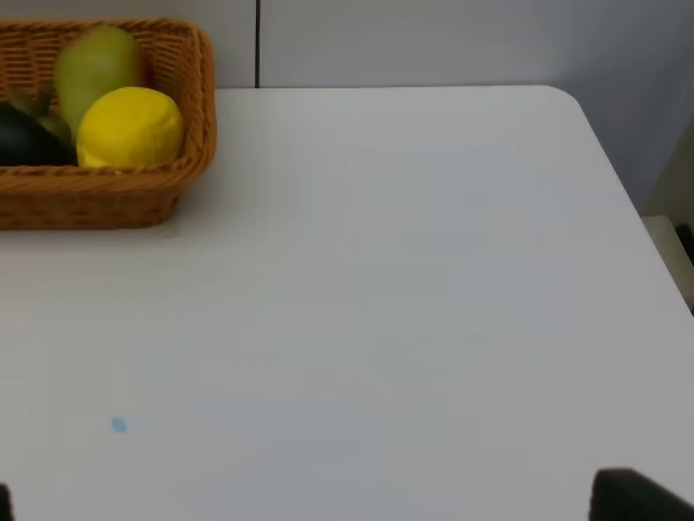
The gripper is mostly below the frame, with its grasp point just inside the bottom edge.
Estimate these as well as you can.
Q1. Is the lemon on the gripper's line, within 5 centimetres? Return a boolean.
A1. false

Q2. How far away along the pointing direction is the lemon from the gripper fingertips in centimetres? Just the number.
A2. 41.7

